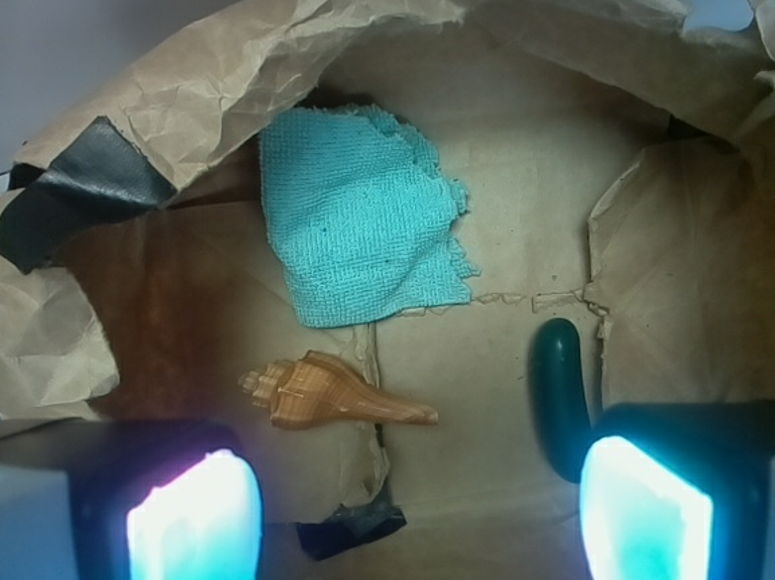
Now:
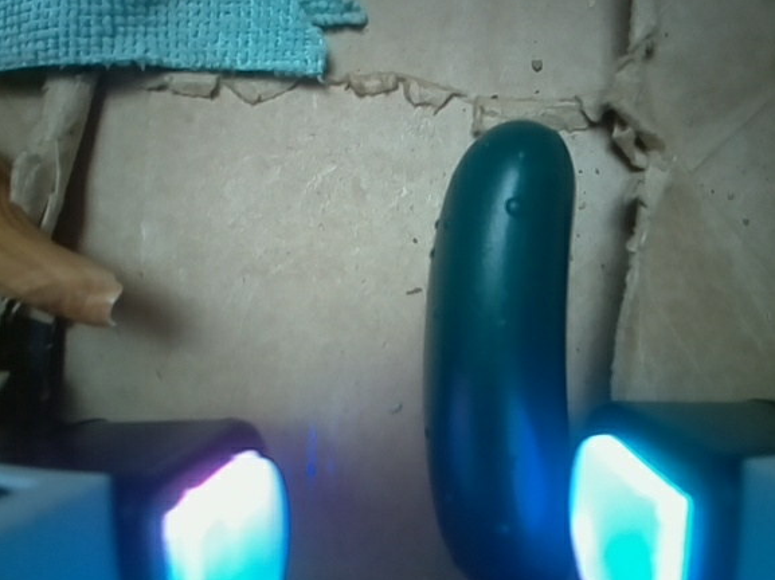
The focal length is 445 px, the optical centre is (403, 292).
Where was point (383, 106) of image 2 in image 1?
[494, 306]
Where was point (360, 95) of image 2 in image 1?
[483, 303]
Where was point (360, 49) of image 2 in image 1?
[480, 283]
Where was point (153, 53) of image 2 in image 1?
[399, 306]
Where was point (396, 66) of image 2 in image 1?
[497, 289]
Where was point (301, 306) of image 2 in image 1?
[477, 392]
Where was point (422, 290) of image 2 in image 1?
[523, 378]
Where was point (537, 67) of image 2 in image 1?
[554, 278]
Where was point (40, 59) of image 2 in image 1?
[357, 321]
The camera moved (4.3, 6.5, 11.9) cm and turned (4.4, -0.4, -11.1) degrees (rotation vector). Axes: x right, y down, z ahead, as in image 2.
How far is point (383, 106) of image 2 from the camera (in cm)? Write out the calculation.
Match in image 1: (494, 306)
Lens distortion: small
With the camera's turn undone = (494, 306) rotated by (-4.4, 0.4, 11.1) degrees = (490, 358)
Disparity in y = 358 − 106 = 252 px
Pixels from centre = 358 − 292 = 66 px
Depth = (focal length × move down − pixels from centre × move ahead) ÷ disparity = (445 × 6.5 − 66 × 11.9) ÷ 252 = (2892.5 − 785.4) ÷ 252 = 2107.1 ÷ 252 = 8.4 cm
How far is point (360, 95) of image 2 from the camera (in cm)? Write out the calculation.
Match in image 1: (483, 303)
Lens distortion: small
With the camera's turn undone = (483, 303) rotated by (-4.4, 0.4, 11.1) degrees = (480, 353)
Disparity in y = 353 − 95 = 258 px
Pixels from centre = 353 − 292 = 61 px
Depth = (focal length × move down − pixels from centre × move ahead) ÷ disparity = (445 × 6.5 − 61 × 11.9) ÷ 258 = (2892.5 − 725.9) ÷ 258 = 2166.6 ÷ 258 = 8.4 cm
